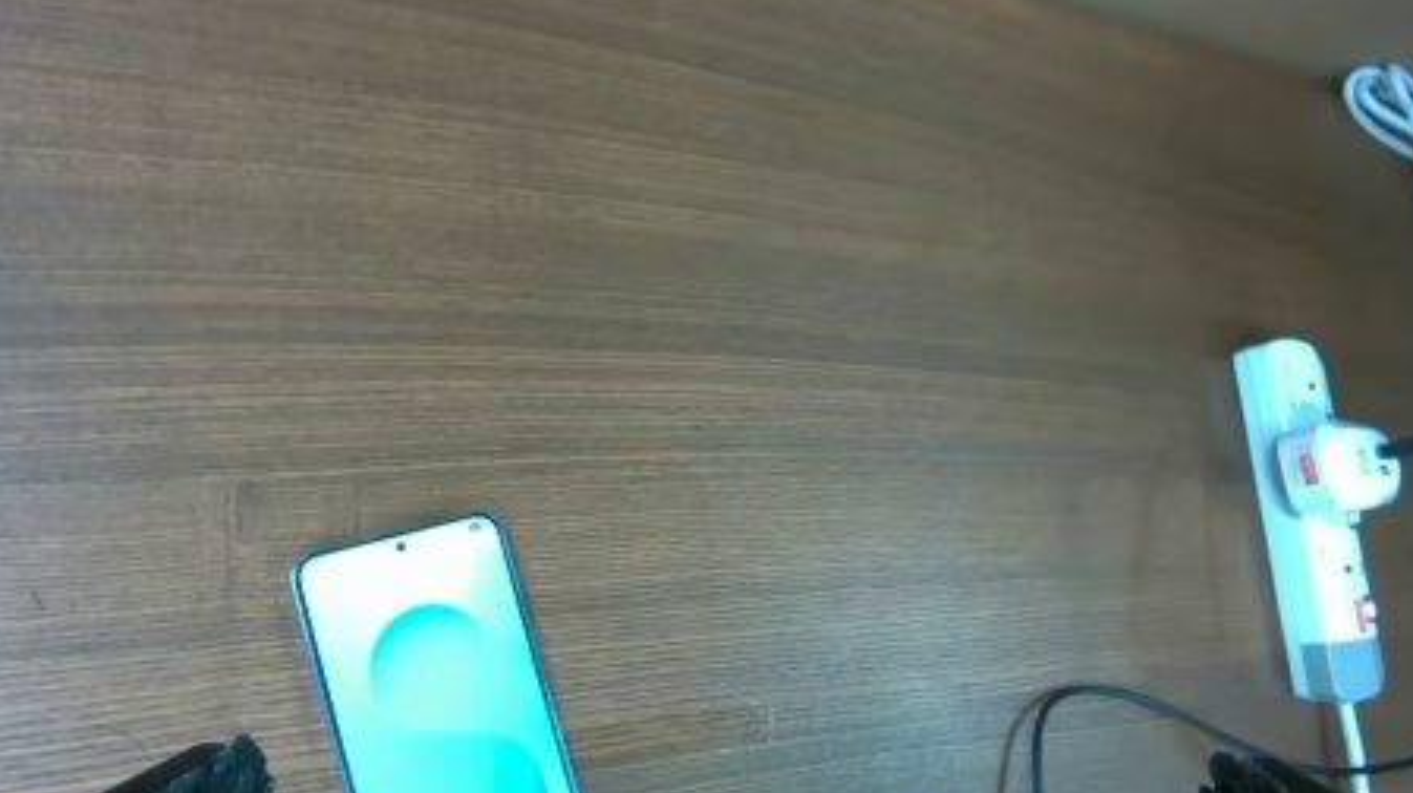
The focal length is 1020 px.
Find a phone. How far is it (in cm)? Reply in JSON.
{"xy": [442, 712], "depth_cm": 33.4}
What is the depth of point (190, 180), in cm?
34.0
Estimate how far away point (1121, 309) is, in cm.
56.0
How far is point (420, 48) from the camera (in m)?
0.392
